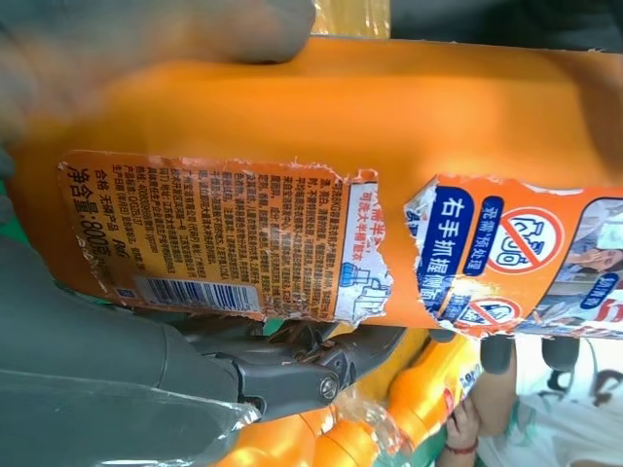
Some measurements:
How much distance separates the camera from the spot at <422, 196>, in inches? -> The spot at <422, 196> has a depth from the camera of 3.7 inches.
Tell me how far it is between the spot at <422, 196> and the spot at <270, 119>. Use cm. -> Going straight from the spot at <422, 196> to the spot at <270, 119> covers 3.7 centimeters.
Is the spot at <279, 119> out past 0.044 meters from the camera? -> Yes.
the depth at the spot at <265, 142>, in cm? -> From the viewpoint of this photo, the spot at <265, 142> is 9.1 centimeters away.
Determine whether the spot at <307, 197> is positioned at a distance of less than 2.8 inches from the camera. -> No.
